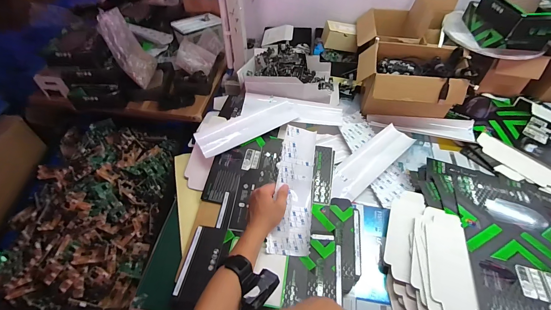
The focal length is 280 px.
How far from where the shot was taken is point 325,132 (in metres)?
0.786

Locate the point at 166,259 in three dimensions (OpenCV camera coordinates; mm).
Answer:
(-235, 227, 596)

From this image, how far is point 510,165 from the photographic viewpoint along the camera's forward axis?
0.715m

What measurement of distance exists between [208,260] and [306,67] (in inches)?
25.41

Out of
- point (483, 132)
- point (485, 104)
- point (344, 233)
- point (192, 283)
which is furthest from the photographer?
point (485, 104)

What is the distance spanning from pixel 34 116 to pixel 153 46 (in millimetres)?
459

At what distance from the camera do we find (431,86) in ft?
2.265

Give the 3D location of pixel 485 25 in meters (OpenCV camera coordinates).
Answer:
(0.592, -0.364, 0.775)

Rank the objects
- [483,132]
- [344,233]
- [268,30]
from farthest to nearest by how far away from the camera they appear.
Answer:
1. [268,30]
2. [483,132]
3. [344,233]

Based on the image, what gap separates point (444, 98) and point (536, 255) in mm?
384

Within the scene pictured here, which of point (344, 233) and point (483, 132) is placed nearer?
point (344, 233)

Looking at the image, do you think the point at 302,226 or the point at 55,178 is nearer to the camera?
the point at 302,226

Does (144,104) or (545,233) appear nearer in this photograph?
(545,233)

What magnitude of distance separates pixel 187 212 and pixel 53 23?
5.672 ft

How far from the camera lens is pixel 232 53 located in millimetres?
898

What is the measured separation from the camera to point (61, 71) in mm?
854

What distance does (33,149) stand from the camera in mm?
886

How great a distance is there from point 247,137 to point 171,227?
285 mm

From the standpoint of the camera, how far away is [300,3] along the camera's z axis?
1.022 m

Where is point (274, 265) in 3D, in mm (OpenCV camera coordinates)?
(-1, 223, 556)

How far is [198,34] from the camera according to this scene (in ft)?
3.332

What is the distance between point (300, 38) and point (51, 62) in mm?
814

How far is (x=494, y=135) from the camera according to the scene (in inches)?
29.98
